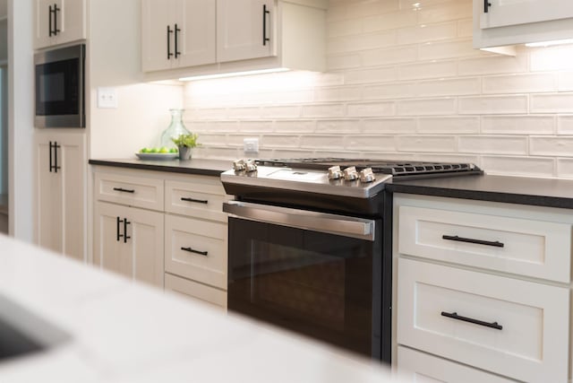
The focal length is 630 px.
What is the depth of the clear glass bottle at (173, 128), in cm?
397.3
